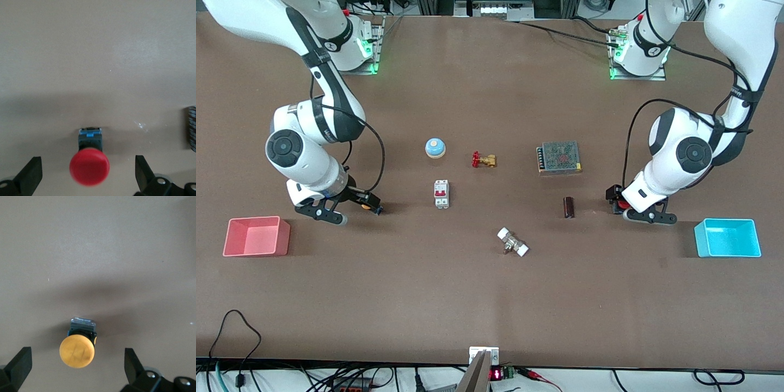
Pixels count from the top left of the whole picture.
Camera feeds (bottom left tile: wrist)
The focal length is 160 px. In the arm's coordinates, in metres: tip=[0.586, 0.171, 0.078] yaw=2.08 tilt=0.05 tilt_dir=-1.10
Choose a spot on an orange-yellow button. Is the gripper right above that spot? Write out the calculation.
Orange-yellow button: at (77, 350)
Spot straight below the gripper: (80, 349)
Gap right in the picture ~ -0.003 m
Gap up in the picture ~ -0.002 m
Picture right, in the arm's axes = (cos(yaw), sin(yaw)) = (cos(2.08), sin(2.08)) = (-0.487, 0.873)
Picture up, in the arm's axes = (-sin(yaw), cos(yaw)) = (-0.873, -0.487)
Move = gap right * picture right + gap up * picture up = -0.003 * (-0.487, 0.873) + (-0.002) * (-0.873, -0.487) = (0.003, -0.002) m
Target = tip + move = (0.586, 0.171) + (0.003, -0.002) = (0.589, 0.169) m
Distance to move = sqrt(0.003**2 + (-0.002)**2) = 0.004 m
Lined up (within 0.02 m)? 0.004 < 0.02, so yes
